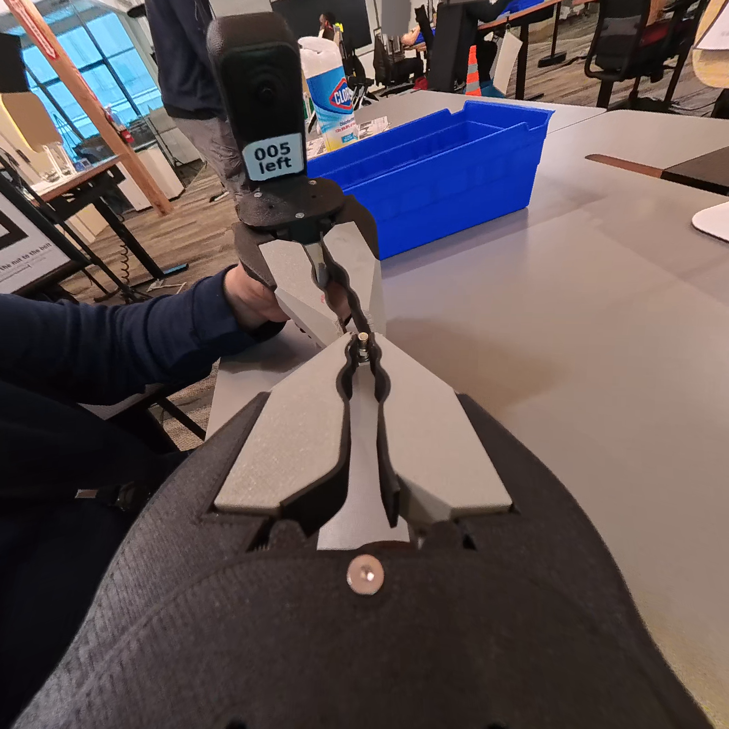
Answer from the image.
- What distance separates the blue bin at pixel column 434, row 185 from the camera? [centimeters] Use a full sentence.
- The distance from the camera to the blue bin at pixel column 434, row 185 is 35.7 cm.
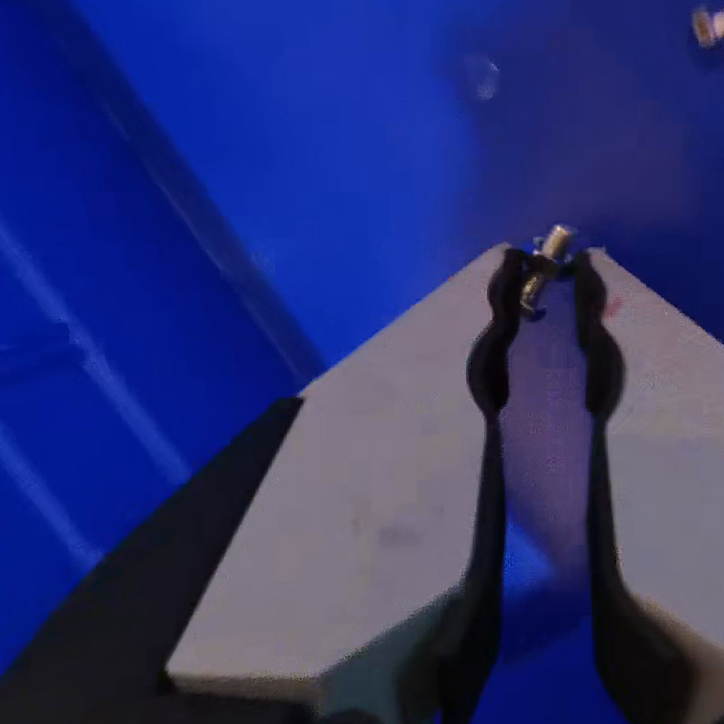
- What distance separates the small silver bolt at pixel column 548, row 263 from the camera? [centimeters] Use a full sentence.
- The distance from the camera to the small silver bolt at pixel column 548, row 263 is 13.8 cm.
